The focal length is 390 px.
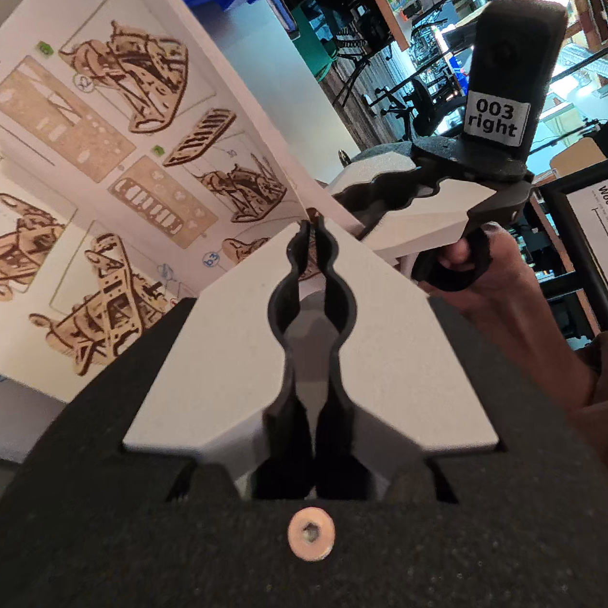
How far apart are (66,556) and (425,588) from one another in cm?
4.6

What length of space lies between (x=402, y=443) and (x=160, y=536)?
0.04m

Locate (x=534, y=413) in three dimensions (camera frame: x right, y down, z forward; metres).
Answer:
(0.041, 0.019, 0.070)

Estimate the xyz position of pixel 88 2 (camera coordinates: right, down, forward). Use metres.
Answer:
(-0.068, -0.096, 0.115)

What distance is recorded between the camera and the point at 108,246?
0.15 metres

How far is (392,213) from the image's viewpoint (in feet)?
0.54

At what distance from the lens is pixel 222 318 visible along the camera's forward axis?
0.09m

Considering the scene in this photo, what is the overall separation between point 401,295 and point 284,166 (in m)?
0.07

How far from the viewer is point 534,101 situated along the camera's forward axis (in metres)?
0.21

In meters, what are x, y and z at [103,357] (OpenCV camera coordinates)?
(-0.070, 0.018, 0.142)

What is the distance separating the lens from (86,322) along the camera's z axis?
142 mm

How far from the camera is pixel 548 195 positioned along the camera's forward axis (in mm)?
491

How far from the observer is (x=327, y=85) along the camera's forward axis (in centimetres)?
263.5

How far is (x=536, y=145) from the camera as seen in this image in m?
4.41

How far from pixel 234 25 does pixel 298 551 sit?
15.09 inches

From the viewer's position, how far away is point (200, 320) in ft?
0.30

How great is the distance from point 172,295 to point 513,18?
0.22 m
